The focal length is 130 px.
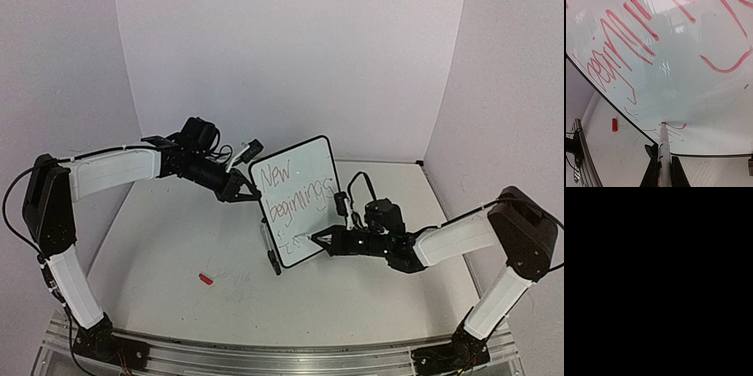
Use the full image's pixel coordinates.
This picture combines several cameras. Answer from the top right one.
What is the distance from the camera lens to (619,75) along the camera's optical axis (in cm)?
12.1

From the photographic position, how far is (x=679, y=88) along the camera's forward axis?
9.9 centimetres

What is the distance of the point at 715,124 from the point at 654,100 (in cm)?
6.0

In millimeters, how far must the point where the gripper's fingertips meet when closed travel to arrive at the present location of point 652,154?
120

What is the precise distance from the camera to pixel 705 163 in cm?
16.3

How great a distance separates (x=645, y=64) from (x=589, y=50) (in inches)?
2.49

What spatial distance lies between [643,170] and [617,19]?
0.815 feet

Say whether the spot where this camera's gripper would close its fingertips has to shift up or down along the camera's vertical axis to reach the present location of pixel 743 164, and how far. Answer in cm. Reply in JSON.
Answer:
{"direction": "down", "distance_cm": 3.7}

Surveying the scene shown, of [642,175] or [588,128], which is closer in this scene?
[642,175]

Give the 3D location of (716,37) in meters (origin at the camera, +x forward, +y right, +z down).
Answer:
(0.062, 0.030, -0.029)

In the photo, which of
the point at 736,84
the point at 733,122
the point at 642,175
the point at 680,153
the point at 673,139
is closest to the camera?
the point at 736,84

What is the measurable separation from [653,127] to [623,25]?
0.12m

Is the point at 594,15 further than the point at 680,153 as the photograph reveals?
No

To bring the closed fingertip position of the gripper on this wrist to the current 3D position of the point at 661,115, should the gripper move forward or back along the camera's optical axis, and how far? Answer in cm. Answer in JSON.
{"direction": "forward", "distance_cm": 4.2}

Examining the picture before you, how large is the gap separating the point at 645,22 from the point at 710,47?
0.04 metres

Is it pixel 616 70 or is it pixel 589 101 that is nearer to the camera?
pixel 616 70

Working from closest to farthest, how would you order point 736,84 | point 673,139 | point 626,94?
point 736,84
point 626,94
point 673,139

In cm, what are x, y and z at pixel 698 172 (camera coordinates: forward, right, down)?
(16.2, 5.4, 11.3)

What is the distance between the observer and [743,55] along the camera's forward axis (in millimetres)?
61

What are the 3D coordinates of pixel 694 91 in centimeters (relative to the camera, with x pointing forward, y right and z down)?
(9.4, 2.5, -0.1)

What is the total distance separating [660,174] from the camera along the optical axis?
74mm

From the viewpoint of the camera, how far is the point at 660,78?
0.10 metres

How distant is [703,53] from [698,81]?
0.068 feet

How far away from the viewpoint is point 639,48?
3.52 inches

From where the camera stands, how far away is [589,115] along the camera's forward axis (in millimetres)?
560

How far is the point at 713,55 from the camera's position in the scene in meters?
0.07

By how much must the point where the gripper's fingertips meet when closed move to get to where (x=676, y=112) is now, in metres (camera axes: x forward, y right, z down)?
(0.026, 0.009, -0.035)
